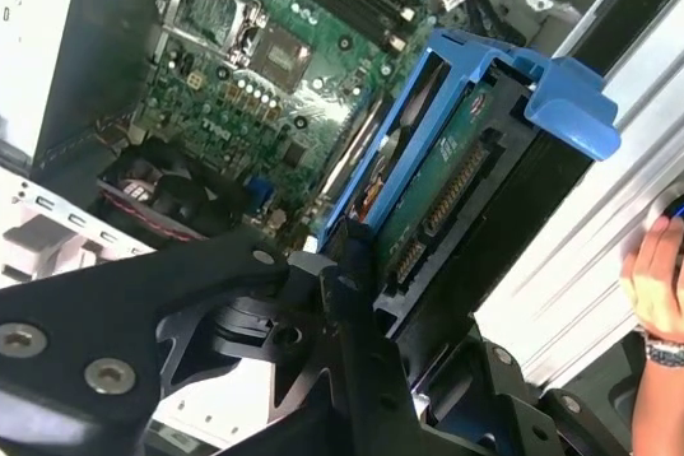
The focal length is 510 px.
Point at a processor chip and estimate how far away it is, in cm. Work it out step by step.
Location: (282, 59)
Edge pixels: (258, 43), (304, 72)
Span in the image = √((304 − 258)² + (72 − 43)²) = 54 px
Actual span ≈ 4.1 cm
Distance = focal length × actual span / span in the image = 510 × 4.1 / 54 = 38.7 cm
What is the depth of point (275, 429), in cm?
7.6
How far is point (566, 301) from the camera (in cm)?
54.2
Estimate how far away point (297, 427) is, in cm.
7.8
